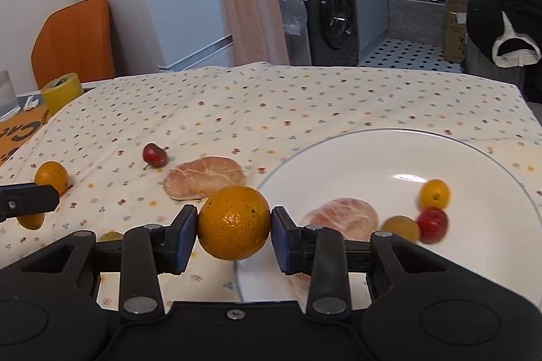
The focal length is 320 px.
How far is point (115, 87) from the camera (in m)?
0.560
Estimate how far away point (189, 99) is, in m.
0.428
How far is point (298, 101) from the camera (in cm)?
38.9
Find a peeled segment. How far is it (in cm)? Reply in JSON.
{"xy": [343, 215], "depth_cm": 20.3}
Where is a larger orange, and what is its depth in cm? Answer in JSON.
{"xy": [234, 228], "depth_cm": 12.3}
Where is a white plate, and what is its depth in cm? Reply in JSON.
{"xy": [485, 210], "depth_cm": 17.5}
